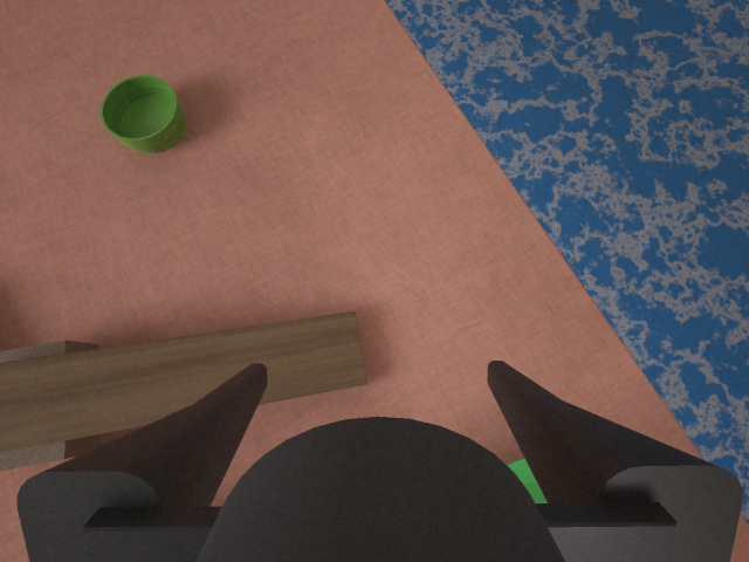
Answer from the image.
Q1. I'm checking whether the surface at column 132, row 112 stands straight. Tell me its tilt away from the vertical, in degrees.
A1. Roughly 88°.

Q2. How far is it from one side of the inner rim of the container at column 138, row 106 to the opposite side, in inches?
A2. Roughly 2 in.

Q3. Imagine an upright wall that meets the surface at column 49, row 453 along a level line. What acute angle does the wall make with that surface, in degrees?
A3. Roughly 90°.

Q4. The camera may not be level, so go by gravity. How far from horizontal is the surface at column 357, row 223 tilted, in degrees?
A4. Roughly 0°.

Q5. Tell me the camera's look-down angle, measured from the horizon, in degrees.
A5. Roughly 76°.

